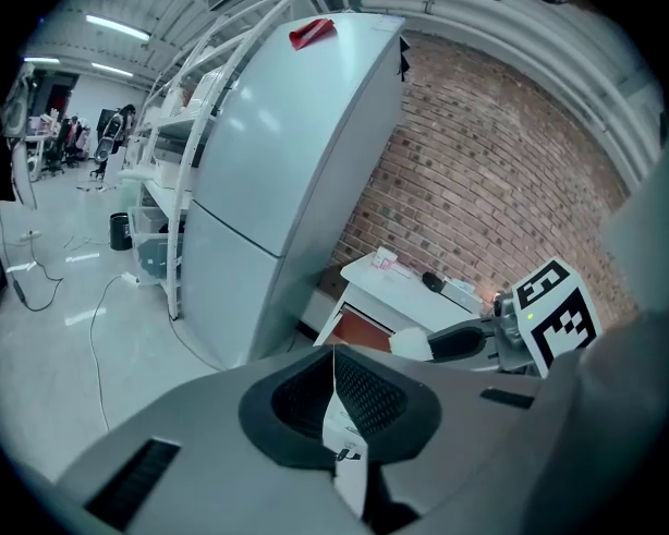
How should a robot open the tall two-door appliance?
Pull the door's edge gently outward.
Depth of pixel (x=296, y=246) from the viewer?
48.3 cm
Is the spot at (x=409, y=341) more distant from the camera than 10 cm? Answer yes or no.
yes
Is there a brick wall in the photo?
Yes, there is a brick wall in the background.
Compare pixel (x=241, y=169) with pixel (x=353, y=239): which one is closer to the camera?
pixel (x=241, y=169)
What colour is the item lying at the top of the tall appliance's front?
It is red.
